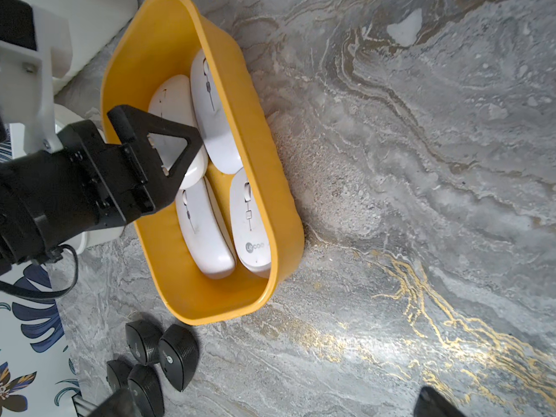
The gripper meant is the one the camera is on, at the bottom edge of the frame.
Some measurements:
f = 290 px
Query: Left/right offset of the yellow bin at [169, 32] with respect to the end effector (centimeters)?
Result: Left 10.2 centimeters.
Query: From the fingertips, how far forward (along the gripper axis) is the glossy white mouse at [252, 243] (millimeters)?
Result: Roughly 158 millimeters.
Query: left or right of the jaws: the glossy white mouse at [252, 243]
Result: Left.
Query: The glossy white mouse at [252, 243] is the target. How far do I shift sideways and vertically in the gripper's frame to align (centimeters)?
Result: Left 2.5 centimeters and down 2.3 centimeters.
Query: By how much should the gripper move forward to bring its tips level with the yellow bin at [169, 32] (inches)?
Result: Roughly 9.8 inches.
